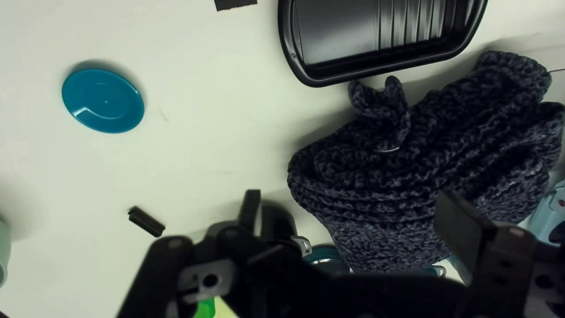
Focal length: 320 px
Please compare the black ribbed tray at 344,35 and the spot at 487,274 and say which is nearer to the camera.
Pretty sure it's the spot at 487,274.
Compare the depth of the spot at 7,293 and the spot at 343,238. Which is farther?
The spot at 7,293 sits farther back.
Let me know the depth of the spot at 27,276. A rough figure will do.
It's 0.63 m away.
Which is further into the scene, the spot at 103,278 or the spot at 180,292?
Looks like the spot at 103,278.
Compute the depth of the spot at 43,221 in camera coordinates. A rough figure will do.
That's 0.55 m.
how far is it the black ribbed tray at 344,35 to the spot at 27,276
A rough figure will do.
Straight line: 0.72 m.
